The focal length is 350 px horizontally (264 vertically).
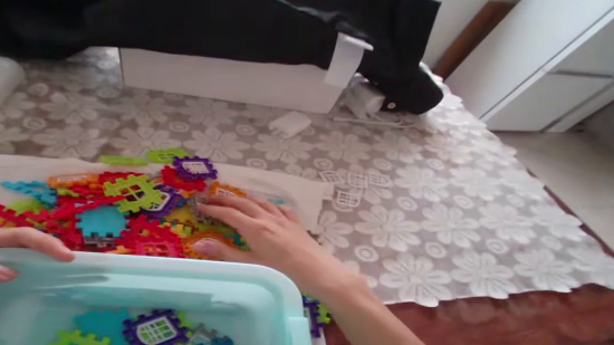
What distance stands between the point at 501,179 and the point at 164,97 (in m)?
0.58

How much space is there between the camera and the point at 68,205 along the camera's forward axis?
0.31m

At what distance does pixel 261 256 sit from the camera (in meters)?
0.31

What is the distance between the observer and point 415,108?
734 mm

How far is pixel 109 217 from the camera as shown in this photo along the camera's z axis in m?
0.33

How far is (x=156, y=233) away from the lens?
13.19 inches

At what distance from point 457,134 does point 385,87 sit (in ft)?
0.69

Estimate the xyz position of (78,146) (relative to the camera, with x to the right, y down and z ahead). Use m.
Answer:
(-0.298, -0.050, 0.437)

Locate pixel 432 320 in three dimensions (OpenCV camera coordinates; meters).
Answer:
(0.145, 0.226, 0.407)

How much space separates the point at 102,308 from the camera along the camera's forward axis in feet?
0.91

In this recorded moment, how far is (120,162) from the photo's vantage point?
402mm

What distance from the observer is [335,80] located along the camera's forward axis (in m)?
0.56

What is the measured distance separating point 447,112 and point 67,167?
0.71 metres

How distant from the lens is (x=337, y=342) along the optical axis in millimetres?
341

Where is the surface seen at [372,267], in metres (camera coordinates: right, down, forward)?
(0.080, 0.154, 0.438)

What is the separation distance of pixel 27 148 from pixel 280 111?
39.2 centimetres
